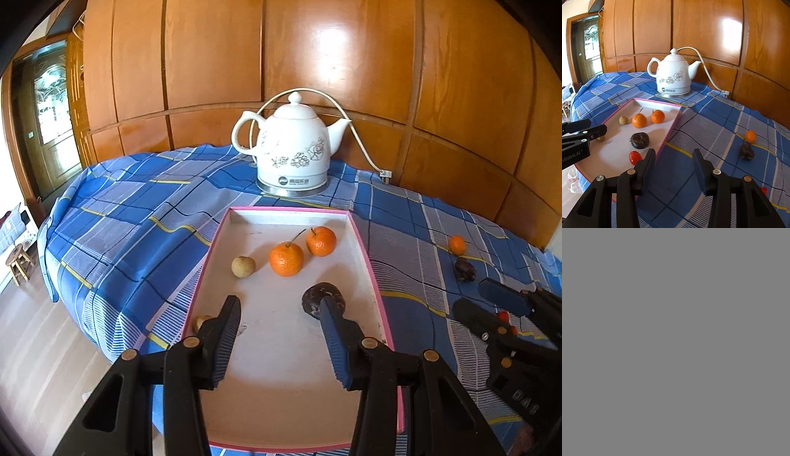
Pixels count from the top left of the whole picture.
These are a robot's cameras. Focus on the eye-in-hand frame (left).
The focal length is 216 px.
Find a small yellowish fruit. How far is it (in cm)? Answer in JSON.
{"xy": [243, 266], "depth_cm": 24.3}
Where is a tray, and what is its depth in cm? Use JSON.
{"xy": [351, 262], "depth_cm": 27.3}
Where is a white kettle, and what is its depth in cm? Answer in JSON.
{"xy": [297, 151], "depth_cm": 35.1}
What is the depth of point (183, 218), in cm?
34.6
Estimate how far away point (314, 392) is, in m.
0.156
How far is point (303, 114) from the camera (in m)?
0.339
